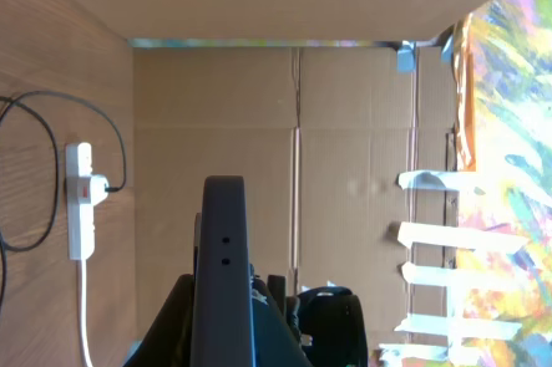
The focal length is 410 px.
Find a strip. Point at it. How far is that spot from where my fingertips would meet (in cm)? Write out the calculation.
Where the fingertips would meet: pixel (223, 295), depth ≈ 9.5 cm
Strip: pixel (416, 233), depth ≈ 105.9 cm
Forward = object depth - fingertip depth = 105.9 - 9.5 = 96.4 cm
Right of the fingertips ≈ 49.7 cm
Down from the fingertips ≈ 17.9 cm
Total distance = √(forward² + right² + down²) = √(96.4² + 49.7² + 17.9²) = 109.9 cm
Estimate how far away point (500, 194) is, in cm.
104.1
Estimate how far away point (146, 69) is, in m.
1.083
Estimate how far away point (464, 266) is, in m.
1.057
